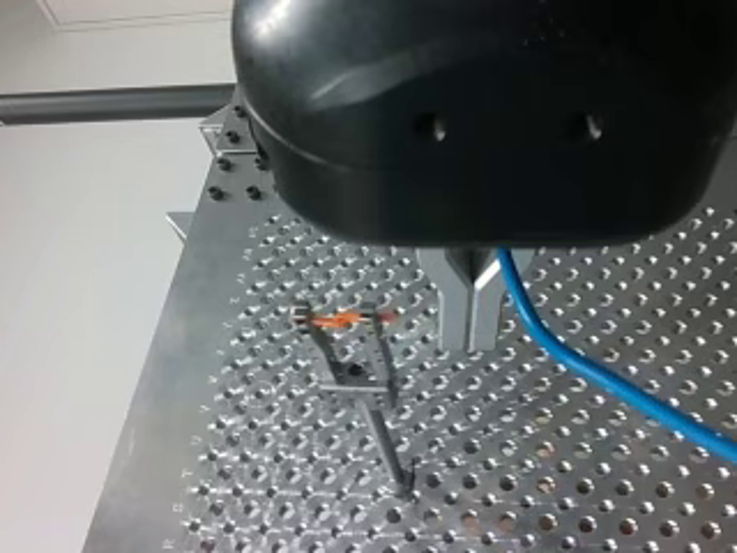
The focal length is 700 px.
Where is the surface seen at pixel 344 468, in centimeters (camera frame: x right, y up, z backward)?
(-1.4, -10.8, -39.2)

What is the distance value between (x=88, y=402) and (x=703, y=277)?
1.18 meters

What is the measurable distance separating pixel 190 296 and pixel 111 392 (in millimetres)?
935

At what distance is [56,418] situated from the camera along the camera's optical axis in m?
1.32

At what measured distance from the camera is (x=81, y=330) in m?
1.43

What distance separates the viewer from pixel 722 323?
402mm

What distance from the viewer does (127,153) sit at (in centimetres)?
169.5

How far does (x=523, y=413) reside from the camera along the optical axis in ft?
1.28

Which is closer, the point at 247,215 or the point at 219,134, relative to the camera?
the point at 247,215

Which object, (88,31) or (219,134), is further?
(88,31)

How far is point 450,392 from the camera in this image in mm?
408

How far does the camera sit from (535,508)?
0.36m

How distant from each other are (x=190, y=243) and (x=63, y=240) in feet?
3.88

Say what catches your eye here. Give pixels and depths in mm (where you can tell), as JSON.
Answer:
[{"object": "post", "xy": [385, 441], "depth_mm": 336}, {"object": "blue cable", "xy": [659, 408]}]

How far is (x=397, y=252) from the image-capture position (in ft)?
1.57

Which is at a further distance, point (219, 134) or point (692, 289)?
point (219, 134)

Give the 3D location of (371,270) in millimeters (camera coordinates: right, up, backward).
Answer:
(2, 4, -472)

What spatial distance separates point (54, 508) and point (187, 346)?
36.60 inches
